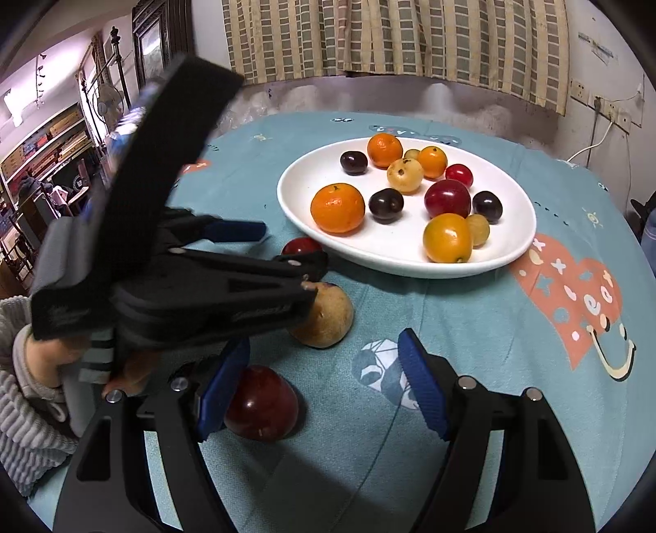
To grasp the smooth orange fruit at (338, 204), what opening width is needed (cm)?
4.3 centimetres or so.

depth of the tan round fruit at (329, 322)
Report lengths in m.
Looks like 0.133 metres.

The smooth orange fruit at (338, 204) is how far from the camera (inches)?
Roughly 7.5 inches.

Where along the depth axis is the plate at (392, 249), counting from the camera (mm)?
192 millimetres from the camera.

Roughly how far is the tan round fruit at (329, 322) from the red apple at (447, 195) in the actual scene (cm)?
Roughly 14.3 centimetres in a straight line.

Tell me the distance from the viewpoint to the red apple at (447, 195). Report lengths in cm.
It's about 18.5 centimetres away.

